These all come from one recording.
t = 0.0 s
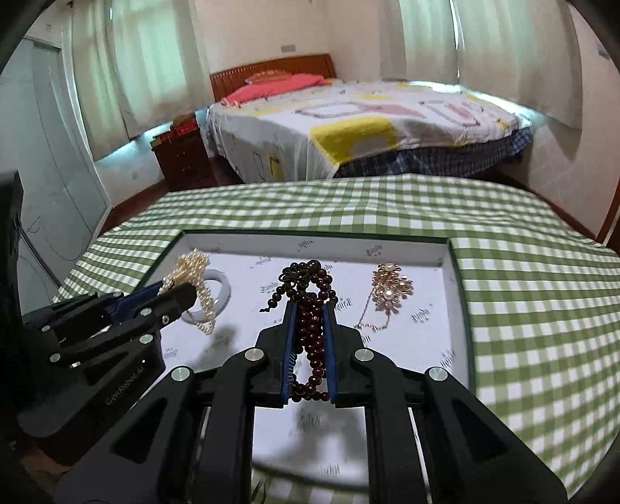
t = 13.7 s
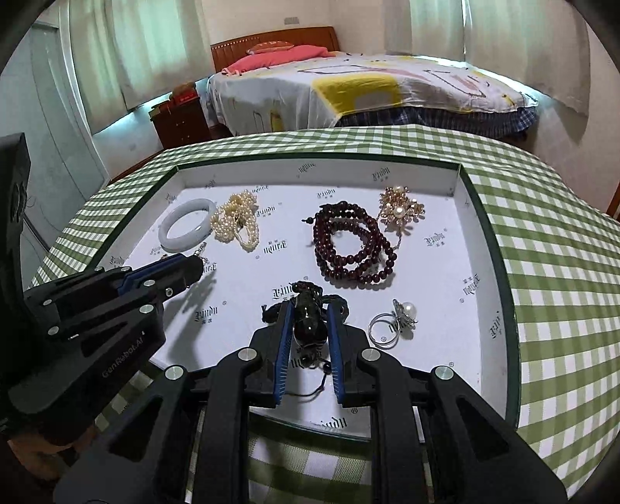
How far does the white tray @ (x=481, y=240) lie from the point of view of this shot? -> approx. 13.6 centimetres
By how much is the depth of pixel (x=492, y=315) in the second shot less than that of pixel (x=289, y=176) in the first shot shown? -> 50.6 centimetres
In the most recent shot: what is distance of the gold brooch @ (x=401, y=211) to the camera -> approx. 17.3 centimetres
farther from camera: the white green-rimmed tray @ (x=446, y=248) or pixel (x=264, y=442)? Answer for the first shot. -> the white green-rimmed tray @ (x=446, y=248)
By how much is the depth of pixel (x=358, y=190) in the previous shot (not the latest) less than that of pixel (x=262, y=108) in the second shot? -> 26.2 centimetres
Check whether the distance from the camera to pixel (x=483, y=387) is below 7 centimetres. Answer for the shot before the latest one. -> nope
